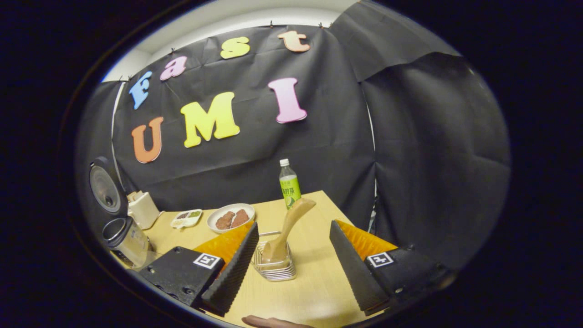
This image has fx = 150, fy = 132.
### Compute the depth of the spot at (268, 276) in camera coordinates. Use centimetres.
approximately 19.7cm

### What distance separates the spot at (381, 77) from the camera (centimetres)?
approximately 49.7cm

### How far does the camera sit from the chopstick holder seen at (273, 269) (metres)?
approximately 0.193m

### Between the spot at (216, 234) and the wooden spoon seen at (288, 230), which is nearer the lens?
the wooden spoon seen at (288, 230)

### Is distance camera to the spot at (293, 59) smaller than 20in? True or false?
false

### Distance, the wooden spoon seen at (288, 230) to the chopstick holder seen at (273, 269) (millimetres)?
approximately 95mm

